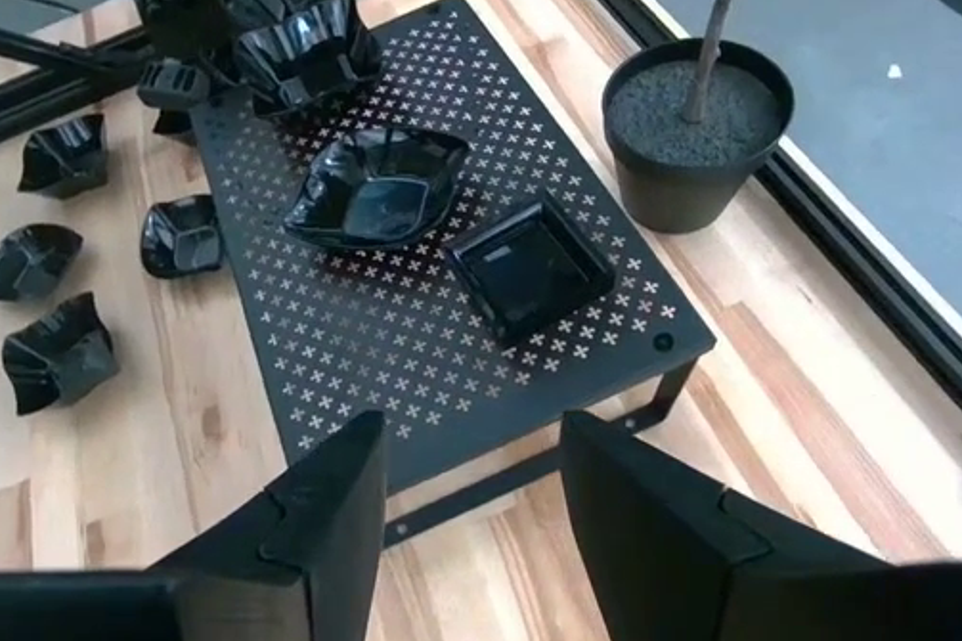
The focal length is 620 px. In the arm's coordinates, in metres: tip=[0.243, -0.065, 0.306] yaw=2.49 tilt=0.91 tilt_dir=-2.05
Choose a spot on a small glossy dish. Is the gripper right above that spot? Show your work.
Small glossy dish: pixel (379, 186)
Spot straight below the gripper: (558, 616)
Offset right in the picture ≈ -0.069 m
Offset up in the picture ≈ 0.205 m
Picture right, in the arm's axes = (cos(yaw), sin(yaw)) = (cos(2.49), sin(2.49)) = (-0.795, 0.606)
Picture up, in the arm's axes = (-sin(yaw), cos(yaw)) = (-0.606, -0.795)
Move = offset right × picture right + offset up × picture up = -0.069 × (-0.795, 0.606) + 0.205 × (-0.606, -0.795) = (-0.069, -0.205) m
New position = tip + move = (0.243, -0.065) + (-0.069, -0.205) = (0.174, -0.270) m
Distance to move = √((-0.069)² + (-0.205)²) = 0.216 m
Lined up (within 0.02 m)? 0.216 ≥ 0.02, so no
